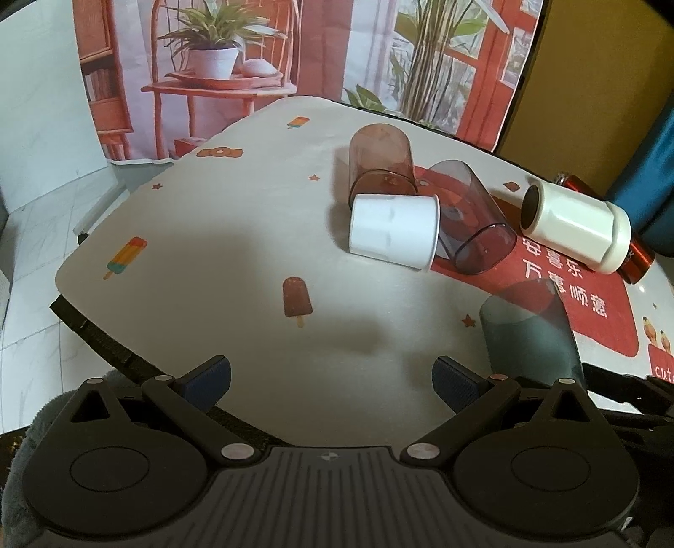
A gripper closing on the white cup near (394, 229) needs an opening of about 2.6 in.
